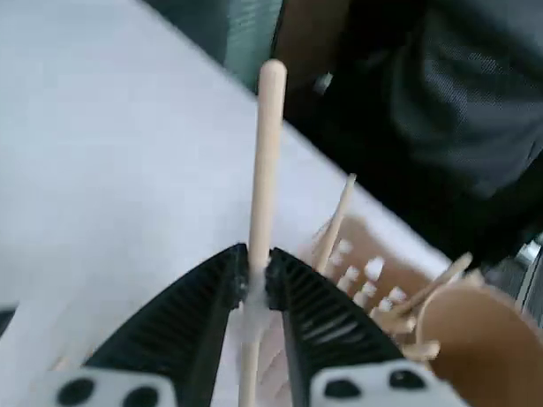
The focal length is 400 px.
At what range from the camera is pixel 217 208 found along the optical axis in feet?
1.345

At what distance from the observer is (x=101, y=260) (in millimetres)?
350

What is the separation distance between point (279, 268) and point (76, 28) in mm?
505

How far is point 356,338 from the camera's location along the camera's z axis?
91 millimetres

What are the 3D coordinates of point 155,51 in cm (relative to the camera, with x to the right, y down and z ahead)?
(-14.8, -19.5, 51.5)

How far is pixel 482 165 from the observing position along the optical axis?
68.8 cm

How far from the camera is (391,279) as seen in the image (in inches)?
10.56

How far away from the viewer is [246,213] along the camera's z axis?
0.416m

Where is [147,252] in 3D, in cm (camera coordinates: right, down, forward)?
(-11.2, 4.4, 36.5)

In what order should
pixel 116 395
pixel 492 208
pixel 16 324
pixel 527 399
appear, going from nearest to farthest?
pixel 116 395 < pixel 527 399 < pixel 16 324 < pixel 492 208

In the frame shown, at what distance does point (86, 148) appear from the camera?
0.408m

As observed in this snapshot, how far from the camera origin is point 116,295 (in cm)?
33.7

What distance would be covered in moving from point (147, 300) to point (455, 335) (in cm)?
23.9

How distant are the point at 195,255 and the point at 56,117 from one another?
8.30 inches

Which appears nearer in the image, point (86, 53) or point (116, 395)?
point (116, 395)

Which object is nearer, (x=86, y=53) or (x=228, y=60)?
(x=86, y=53)
